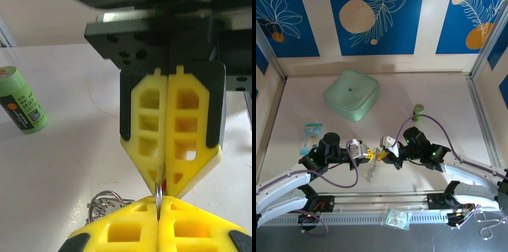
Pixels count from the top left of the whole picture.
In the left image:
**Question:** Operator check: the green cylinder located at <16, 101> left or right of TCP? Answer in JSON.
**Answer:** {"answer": "left"}

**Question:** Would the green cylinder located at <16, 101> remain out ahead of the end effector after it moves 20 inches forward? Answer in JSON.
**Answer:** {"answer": false}

